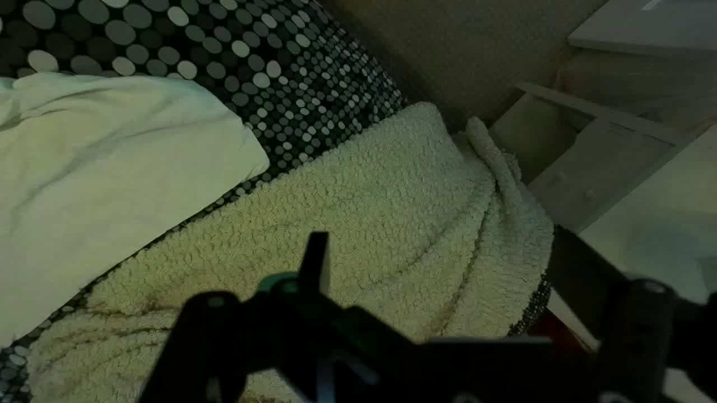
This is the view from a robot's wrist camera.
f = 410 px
For this image, determine the depth of the spot at pixel column 156, row 115. Reply in plain English.
The camera is 48.3 centimetres from the spot at pixel column 156, row 115.
Please tell me the depth of the spot at pixel column 694, row 48 as seen from the camera. Reply in plain English.
About 87.6 centimetres from the camera.
In this picture, how far from the camera is the spot at pixel column 1, row 280? Reply in plain English.
Depth: 54.2 centimetres.
what depth is the spot at pixel column 385, row 205 at
Reply in plain English.
Its depth is about 59.7 centimetres.
So how far away from us is the spot at pixel column 647, row 237 in this picture? Reply in plain English.
Around 71.2 centimetres.
Estimate the real-world distance between the spot at pixel column 156, row 115 and the spot at pixel column 694, row 48. Reply in plain English.
Around 105.1 centimetres.
